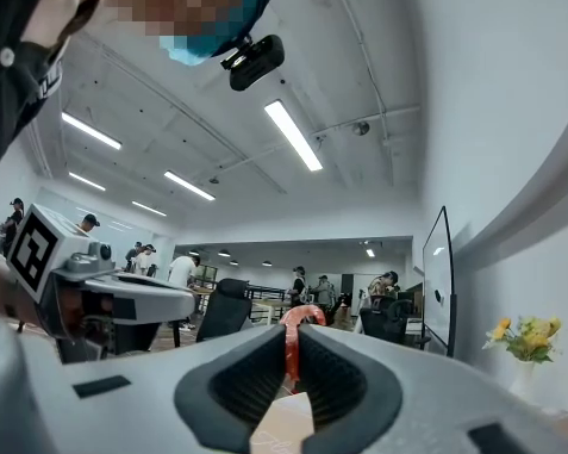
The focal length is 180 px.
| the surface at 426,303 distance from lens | 1.48 m |
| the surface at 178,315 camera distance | 0.15 m |
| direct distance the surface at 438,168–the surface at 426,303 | 1.37 m |
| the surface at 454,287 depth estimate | 0.78 m |
